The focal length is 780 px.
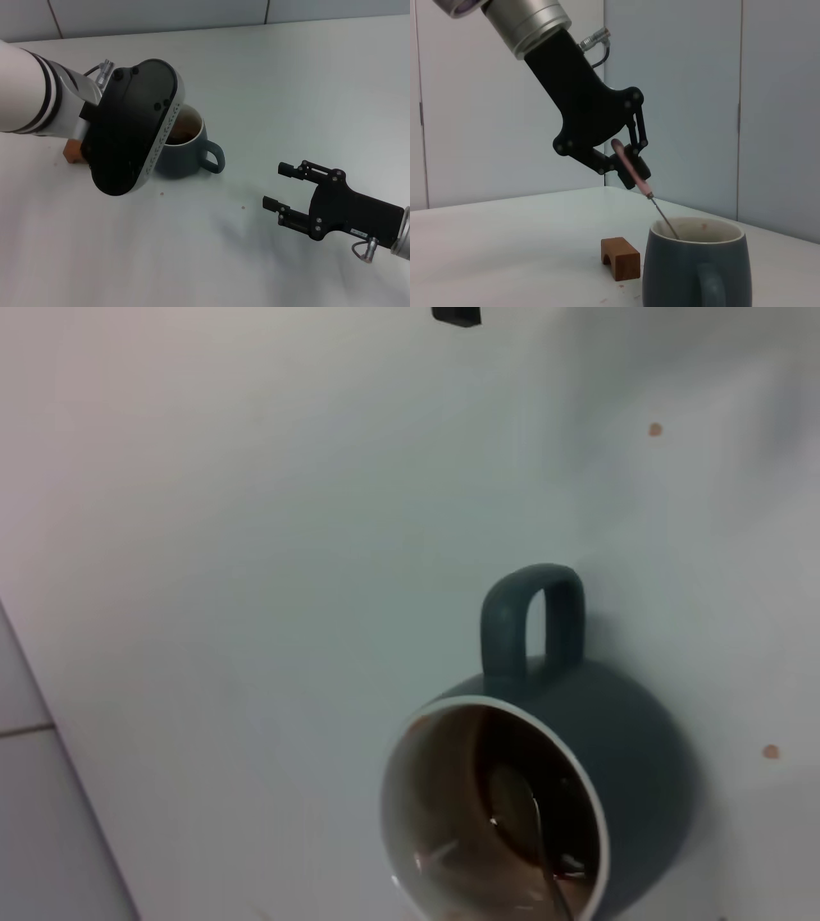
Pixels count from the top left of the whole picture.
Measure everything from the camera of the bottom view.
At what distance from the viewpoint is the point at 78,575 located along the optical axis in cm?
47.9

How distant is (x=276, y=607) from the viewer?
0.394 meters

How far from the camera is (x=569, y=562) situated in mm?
308

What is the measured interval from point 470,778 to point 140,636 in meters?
0.234

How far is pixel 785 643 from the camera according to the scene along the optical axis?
0.268 meters

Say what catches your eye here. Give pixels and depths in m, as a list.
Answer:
- spoon bowl (513,796): 0.311 m

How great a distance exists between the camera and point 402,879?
10.08 inches

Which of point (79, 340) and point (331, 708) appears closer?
point (331, 708)

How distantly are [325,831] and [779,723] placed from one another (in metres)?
0.214

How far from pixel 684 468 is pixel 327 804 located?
0.224m

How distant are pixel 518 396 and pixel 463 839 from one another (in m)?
0.176

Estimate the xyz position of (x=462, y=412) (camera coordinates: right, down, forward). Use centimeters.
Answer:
(2.6, -8.7, 33.0)

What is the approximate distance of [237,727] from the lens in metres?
0.414

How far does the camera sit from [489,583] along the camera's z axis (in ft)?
1.075

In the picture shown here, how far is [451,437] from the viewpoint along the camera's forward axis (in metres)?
0.334

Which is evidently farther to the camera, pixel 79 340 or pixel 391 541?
pixel 79 340

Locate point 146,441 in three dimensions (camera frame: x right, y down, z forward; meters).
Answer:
(-0.142, -0.098, 0.439)

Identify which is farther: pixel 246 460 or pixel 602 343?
pixel 246 460
